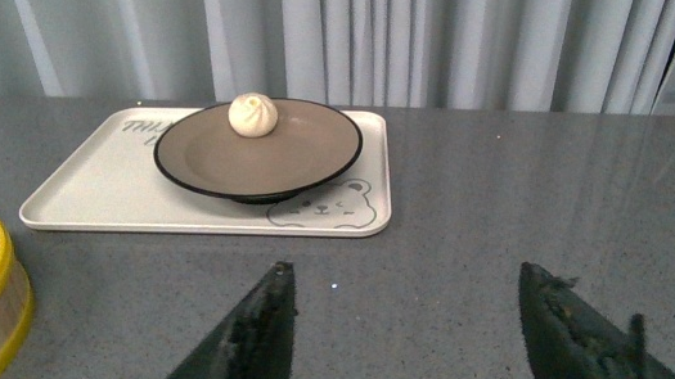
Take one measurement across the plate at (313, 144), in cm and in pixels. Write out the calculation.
Actual size ≈ 21.5 cm
Opposite edges: (156, 160), (361, 143)
Apparent size = √((361 - 156)² + (160 - 143)²) = 206 px
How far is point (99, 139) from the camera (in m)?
0.654
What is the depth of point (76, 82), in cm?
77.7
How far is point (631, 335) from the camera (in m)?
0.072
